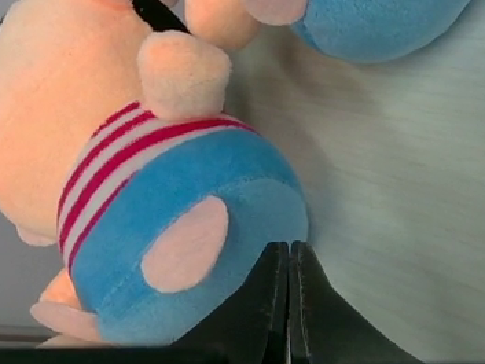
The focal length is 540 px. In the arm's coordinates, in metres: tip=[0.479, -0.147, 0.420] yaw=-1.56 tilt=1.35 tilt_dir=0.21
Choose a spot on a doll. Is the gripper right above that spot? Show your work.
Doll: pixel (113, 166)
Where the gripper would land: (382, 285)
Offset right in the picture ~ -0.047 m
Offset up in the picture ~ 0.032 m
Picture right, in the arm's axes = (cos(yaw), sin(yaw)) = (cos(-1.56), sin(-1.56)) = (0.011, -1.000)
Picture up, in the arm's axes = (-sin(yaw), cos(yaw)) = (1.000, 0.011)
Move = offset right * picture right + offset up * picture up = -0.047 * (0.011, -1.000) + 0.032 * (1.000, 0.011) = (0.031, 0.047) m
Target = tip + move = (0.479, -0.147) + (0.031, 0.047) = (0.510, -0.100) m
Length of the move = sqrt(0.031**2 + 0.047**2) = 0.056 m
Lined up (within 0.02 m)? 0.056 >= 0.02, so no
